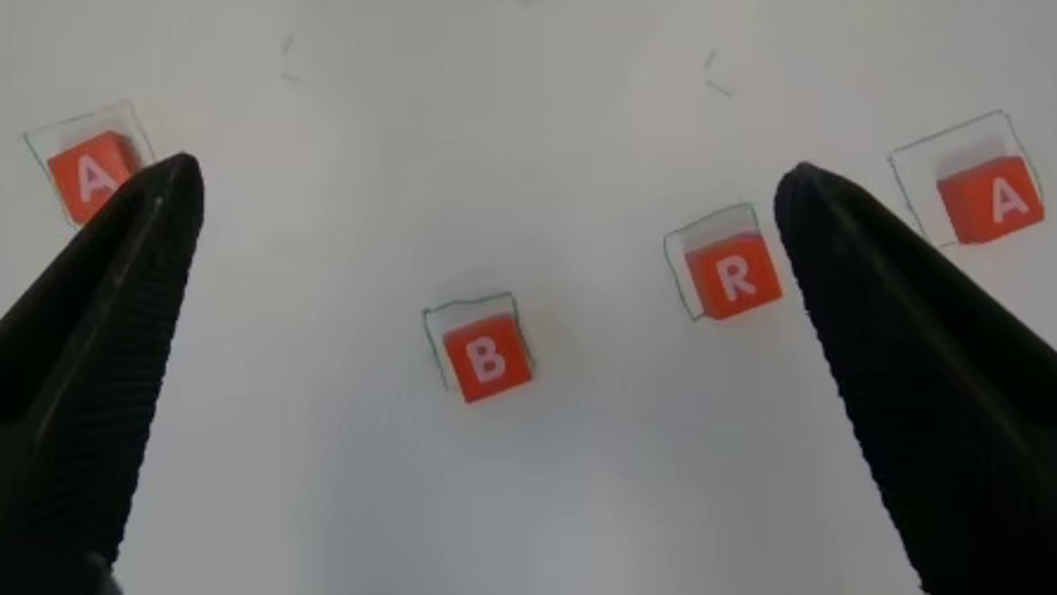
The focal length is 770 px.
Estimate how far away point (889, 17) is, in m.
0.34
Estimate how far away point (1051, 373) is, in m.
0.08
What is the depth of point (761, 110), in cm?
33.4
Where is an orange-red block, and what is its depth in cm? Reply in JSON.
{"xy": [93, 167], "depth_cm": 31.5}
